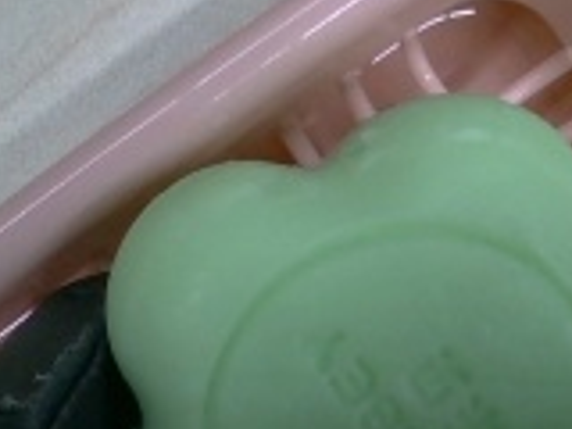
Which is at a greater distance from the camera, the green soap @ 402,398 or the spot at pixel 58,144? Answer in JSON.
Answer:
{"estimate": "spot at pixel 58,144"}
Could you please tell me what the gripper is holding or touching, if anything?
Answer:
The dark part at the lower left, which may be a gripper finger, appears to be touching the green soap, though it isn't clear whether it is gripping it.
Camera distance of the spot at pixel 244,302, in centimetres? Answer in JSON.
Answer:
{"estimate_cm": 6.9}
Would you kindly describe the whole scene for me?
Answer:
A green, scalloped bar of soap with a curved groove and embossed marks fills much of the view. It sits in or just above a shiny pink dish with thin ribs, and a dark object is at the lower left. A pale grey surface shows in the upper left corner.
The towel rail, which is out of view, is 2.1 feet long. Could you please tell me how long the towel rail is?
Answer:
2.1 feet
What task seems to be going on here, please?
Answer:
It looks like a bar of soap is being placed in or picked up from a pink dish, though one photo can't show which.
